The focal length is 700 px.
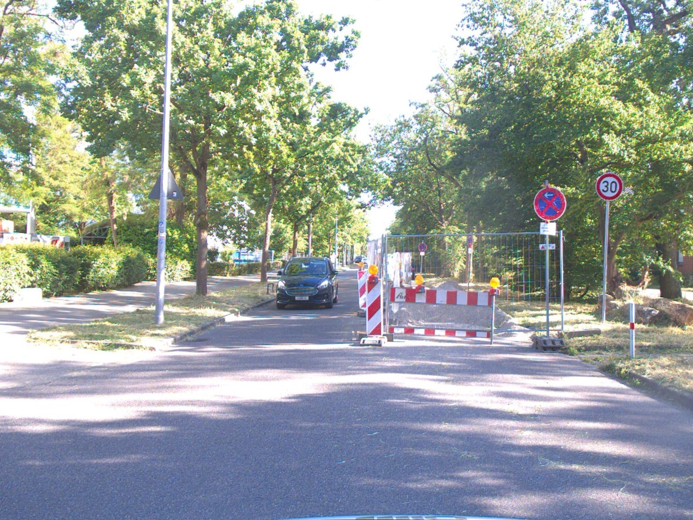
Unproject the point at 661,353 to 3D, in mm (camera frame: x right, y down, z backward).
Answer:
(5344, 1520, -11687)

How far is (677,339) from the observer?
41.5ft

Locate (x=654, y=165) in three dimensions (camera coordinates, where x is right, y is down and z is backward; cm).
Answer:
(970, -283, -2163)

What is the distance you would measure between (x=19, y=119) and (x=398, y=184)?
31.1 metres

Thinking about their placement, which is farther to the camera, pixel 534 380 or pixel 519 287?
pixel 519 287

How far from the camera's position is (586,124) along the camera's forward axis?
1927 centimetres

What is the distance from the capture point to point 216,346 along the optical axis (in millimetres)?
13336

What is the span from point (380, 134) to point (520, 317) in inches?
1546

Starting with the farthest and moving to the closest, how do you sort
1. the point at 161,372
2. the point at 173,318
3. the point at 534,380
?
1. the point at 173,318
2. the point at 161,372
3. the point at 534,380

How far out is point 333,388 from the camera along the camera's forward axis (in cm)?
840

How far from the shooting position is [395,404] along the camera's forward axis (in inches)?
295

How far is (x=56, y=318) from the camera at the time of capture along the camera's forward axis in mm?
16848

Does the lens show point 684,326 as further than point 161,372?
Yes

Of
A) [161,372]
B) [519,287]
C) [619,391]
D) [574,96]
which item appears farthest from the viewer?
[519,287]

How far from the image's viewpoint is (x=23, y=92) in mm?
24367

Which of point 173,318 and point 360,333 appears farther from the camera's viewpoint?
point 173,318

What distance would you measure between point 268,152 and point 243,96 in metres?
4.57

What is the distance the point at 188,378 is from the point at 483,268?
3871 cm

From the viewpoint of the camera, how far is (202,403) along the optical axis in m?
7.69

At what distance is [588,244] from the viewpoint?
91.8ft

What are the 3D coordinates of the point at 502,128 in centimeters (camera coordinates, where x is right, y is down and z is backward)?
(471, -379, -2094)

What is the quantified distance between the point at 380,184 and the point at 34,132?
1024 inches

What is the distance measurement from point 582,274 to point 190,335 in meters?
15.1
